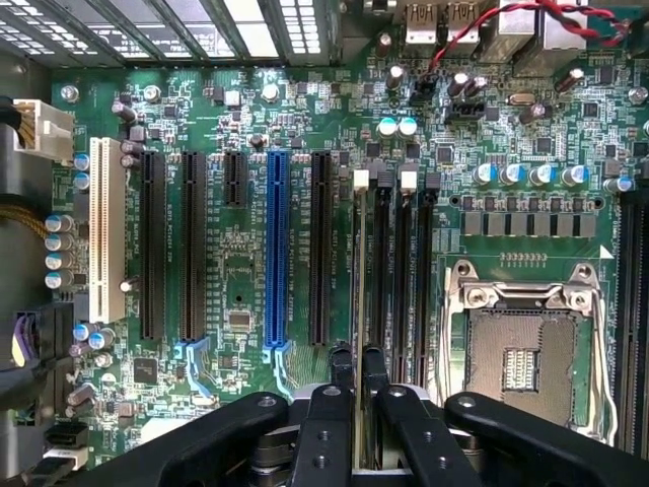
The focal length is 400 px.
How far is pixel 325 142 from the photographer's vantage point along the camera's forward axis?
191mm

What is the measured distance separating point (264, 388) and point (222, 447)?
0.364 ft

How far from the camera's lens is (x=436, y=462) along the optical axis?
0.250 feet

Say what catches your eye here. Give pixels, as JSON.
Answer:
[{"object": "ram", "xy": [357, 270]}]

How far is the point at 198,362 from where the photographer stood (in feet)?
0.617

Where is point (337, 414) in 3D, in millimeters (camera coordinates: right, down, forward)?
(3, 41, 97)

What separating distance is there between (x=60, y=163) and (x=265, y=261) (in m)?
0.116

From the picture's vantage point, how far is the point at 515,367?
187 millimetres

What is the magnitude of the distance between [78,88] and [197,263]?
0.105 meters

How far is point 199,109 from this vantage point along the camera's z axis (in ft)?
0.636

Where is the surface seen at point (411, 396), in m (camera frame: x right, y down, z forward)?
(0.024, 0.041, 0.110)

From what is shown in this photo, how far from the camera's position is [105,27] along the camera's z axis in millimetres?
161

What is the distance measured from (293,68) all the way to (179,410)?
0.582 ft

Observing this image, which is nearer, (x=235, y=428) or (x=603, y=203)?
(x=235, y=428)

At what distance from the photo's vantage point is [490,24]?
0.165 metres

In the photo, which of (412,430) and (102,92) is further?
(102,92)

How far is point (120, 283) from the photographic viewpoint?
0.613 ft

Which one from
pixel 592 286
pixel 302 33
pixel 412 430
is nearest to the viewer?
pixel 412 430
